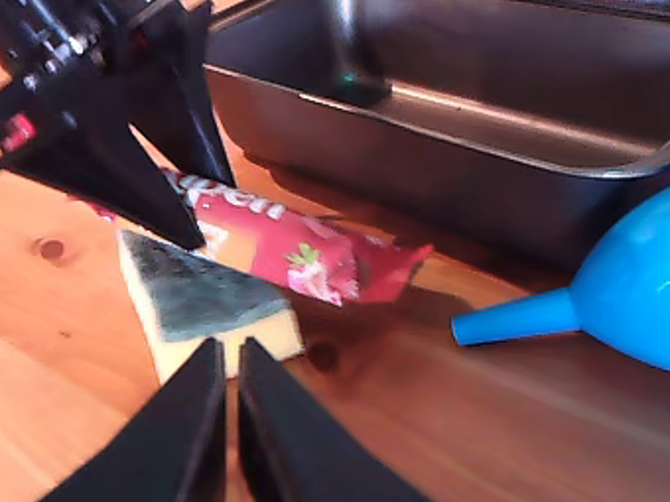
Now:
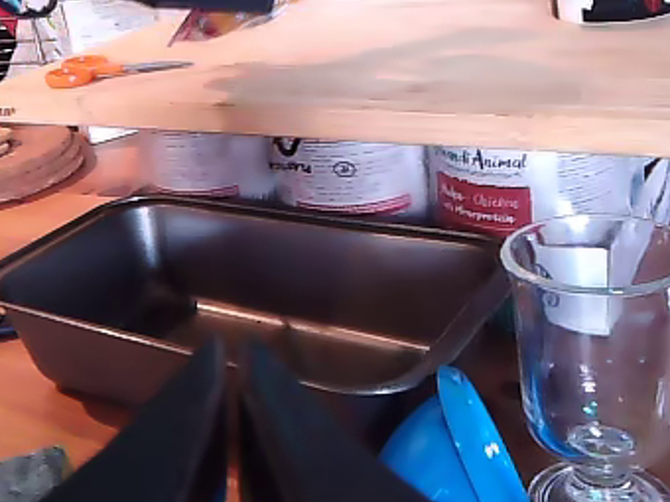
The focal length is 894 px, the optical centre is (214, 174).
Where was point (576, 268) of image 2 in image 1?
out of view
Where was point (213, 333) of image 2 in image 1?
[409, 117]
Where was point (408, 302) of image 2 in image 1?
[640, 95]
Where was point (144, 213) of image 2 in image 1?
out of view
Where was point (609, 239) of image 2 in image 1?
out of view
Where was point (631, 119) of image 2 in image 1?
out of view
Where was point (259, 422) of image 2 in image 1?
on the gripper
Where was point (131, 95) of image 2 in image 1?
out of view
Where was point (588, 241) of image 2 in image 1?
out of view
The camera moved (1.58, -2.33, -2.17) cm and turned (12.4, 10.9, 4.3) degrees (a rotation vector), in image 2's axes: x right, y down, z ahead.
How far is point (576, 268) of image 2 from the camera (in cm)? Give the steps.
Same point in image 1: out of view, so can't triangulate
Depth ≈ 38.2 cm
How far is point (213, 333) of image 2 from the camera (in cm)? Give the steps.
Same point in image 1: (409, 117)
Lens distortion: small
With the camera's turn undone = (409, 117) rotated by (-12.4, -10.9, -4.3) degrees = (239, 303)
Disparity in y = 303 - 333 = -30 px
Pixels from centre = 303 - 174 = 129 px
Depth = (focal length × move down - pixels from centre × move ahead) / disparity = (894 × (-2.33) - 129 × (-2.17)) / (-30) = (-2083.02 - (-279.93)) / (-30) = -1803.09 / (-30) = 60.1 cm
